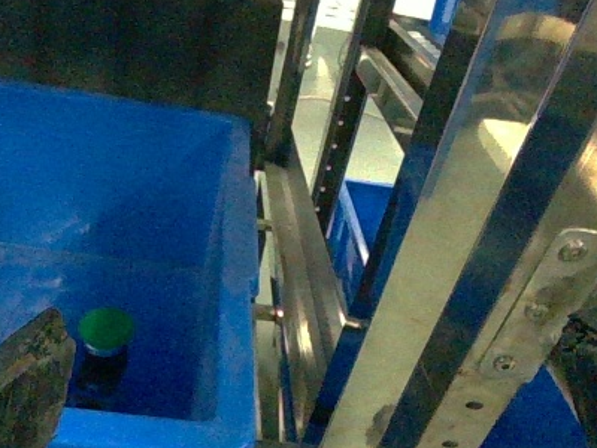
The camera is separated from the green button located at (105,330) by 41 centimetres.
The range from the camera to pixel (314,229) is 70 centimetres.
The estimated depth of pixel (381,30) from the camera is 91 centimetres.
The camera is separated from pixel (52,414) by 9 centimetres.
